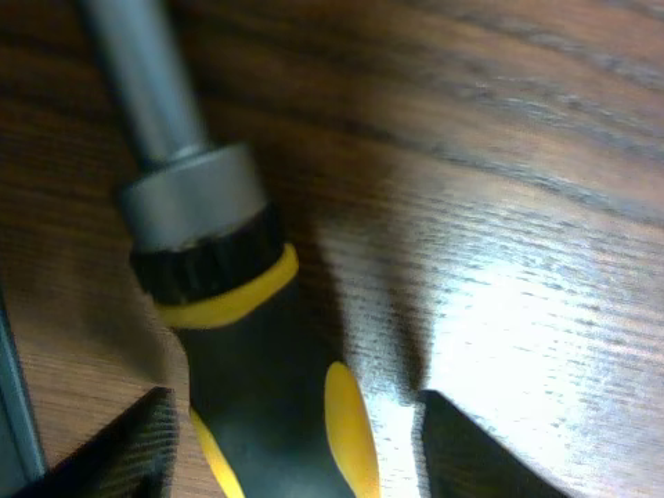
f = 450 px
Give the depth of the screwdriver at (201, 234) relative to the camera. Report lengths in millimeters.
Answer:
62 mm
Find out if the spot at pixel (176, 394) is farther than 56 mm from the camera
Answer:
Yes
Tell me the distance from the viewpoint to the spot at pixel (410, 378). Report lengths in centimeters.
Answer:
10.4 cm
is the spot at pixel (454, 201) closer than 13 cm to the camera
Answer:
Yes
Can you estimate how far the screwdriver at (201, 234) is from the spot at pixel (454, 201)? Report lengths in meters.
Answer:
0.048 m
